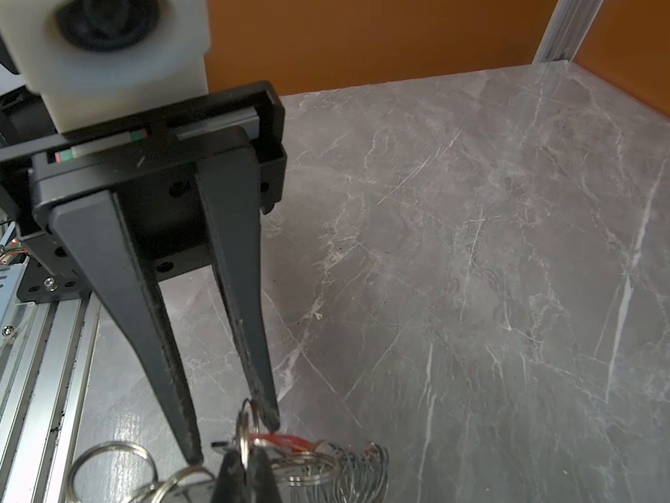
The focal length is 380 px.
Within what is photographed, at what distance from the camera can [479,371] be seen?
0.322 m

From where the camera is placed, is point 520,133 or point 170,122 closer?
point 170,122

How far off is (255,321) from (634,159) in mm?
568

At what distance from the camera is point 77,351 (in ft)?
0.941

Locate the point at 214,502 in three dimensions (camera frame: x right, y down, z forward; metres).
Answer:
(-0.024, 0.046, 0.071)

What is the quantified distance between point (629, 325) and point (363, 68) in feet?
1.640

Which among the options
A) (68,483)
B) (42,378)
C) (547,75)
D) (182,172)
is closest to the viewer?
(182,172)

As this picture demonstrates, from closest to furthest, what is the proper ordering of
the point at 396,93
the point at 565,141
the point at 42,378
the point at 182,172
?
the point at 182,172, the point at 42,378, the point at 565,141, the point at 396,93

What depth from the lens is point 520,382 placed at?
1.051ft

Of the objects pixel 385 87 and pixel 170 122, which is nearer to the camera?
pixel 170 122

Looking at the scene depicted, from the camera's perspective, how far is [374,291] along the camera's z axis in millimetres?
361

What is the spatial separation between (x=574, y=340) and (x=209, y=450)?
0.293 meters

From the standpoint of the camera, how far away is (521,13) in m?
0.712

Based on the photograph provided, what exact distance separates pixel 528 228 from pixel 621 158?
0.605ft

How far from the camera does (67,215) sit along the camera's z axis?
0.313 feet

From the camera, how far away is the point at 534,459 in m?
0.284

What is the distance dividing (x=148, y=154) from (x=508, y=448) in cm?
28.7

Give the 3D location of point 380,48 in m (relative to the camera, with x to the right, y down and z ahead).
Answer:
(0.068, -0.316, 0.663)

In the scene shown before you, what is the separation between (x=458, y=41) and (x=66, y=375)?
738 millimetres

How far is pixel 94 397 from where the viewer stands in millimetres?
259

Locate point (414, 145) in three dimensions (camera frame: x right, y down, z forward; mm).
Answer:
(95, -129, 528)

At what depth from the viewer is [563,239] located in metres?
0.430

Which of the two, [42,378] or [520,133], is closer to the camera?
[42,378]
